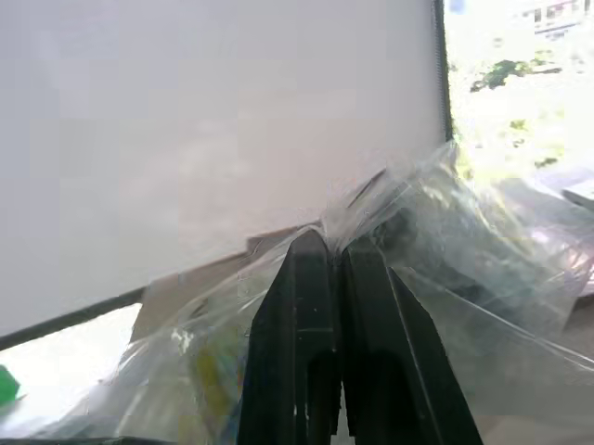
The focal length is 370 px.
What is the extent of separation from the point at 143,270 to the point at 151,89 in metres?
0.286

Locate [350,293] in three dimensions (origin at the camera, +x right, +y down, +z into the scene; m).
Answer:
(0.011, 0.014, 0.073)

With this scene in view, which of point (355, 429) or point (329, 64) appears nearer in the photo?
point (355, 429)

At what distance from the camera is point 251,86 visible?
21.90 inches

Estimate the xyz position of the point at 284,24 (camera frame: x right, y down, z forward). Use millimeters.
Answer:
(-19, -299, 543)

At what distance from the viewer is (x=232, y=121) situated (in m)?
0.566

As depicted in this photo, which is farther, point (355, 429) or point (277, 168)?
point (277, 168)

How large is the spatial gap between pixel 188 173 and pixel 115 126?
0.125 m

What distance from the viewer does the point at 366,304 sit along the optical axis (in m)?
0.068

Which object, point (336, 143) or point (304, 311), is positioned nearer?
point (304, 311)

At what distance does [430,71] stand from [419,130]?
0.099m

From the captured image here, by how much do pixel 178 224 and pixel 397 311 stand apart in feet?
1.863

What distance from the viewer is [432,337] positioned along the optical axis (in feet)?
0.213

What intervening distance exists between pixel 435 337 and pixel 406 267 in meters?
0.044

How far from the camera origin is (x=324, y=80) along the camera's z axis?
571mm

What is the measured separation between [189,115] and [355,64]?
271 mm

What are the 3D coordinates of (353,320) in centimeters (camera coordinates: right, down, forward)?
(1.0, 1.8, 6.7)

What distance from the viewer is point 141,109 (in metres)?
0.539

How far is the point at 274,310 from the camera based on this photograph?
0.066 metres

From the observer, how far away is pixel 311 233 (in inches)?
3.42

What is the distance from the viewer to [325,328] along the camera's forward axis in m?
0.063
